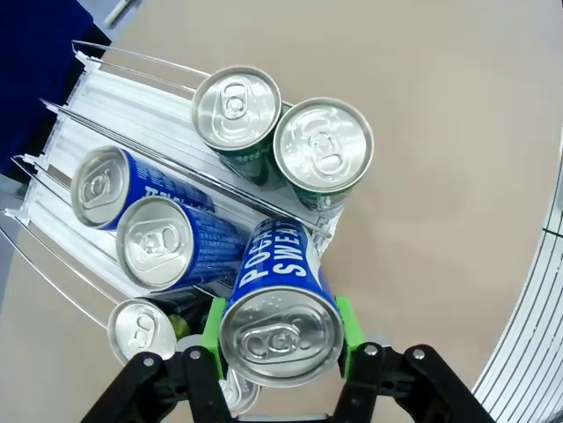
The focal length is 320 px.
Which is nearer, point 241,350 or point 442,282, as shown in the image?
point 241,350

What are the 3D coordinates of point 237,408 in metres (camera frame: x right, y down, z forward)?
(-0.028, 0.119, 0.167)

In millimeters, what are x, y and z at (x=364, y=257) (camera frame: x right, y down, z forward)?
(77, 42, 292)

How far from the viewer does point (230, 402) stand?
16.7 cm

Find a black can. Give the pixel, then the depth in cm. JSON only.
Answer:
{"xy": [141, 330], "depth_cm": 17.6}

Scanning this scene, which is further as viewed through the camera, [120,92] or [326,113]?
[120,92]

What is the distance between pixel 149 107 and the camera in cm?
32.3

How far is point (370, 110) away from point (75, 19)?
475 mm

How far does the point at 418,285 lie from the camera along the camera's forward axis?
11.19 inches

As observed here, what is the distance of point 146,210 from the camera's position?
0.532 ft

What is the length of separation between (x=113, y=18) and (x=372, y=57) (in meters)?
1.83

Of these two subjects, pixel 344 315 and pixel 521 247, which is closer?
pixel 344 315

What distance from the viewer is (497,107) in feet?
0.96

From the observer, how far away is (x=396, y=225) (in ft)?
0.96

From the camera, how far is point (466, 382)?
0.876 ft

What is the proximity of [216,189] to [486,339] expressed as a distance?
325 millimetres

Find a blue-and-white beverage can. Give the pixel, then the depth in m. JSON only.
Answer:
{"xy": [281, 308], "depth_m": 0.113}

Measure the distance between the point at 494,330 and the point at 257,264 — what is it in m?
0.29

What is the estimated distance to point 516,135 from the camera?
0.29 m
